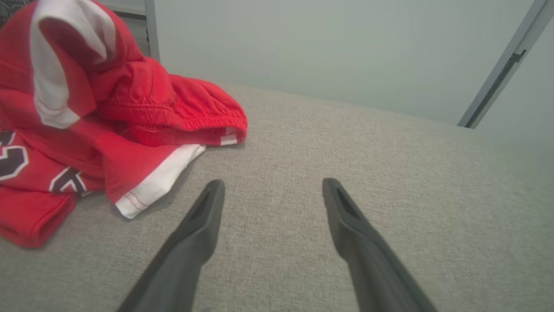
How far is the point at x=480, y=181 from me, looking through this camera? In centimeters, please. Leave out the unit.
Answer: 30.8
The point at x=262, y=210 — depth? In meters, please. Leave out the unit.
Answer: 0.221
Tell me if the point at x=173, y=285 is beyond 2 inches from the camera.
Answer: Yes.
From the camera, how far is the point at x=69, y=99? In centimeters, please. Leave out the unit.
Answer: 16.3
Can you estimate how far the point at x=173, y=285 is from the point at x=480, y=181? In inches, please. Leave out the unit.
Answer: 15.0
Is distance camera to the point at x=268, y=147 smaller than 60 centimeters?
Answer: Yes.
